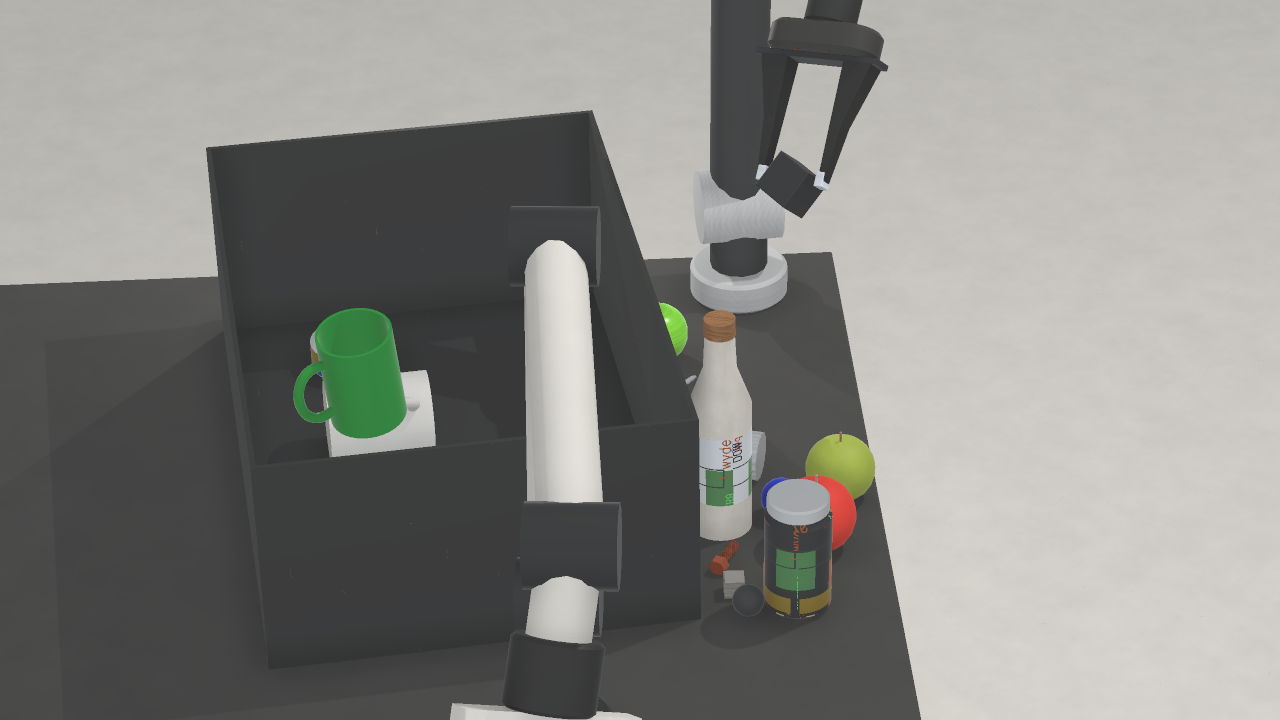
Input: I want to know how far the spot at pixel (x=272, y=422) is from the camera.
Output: 3.5 metres
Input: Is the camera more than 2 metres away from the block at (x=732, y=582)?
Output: yes
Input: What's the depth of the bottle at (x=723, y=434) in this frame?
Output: 3.2 metres
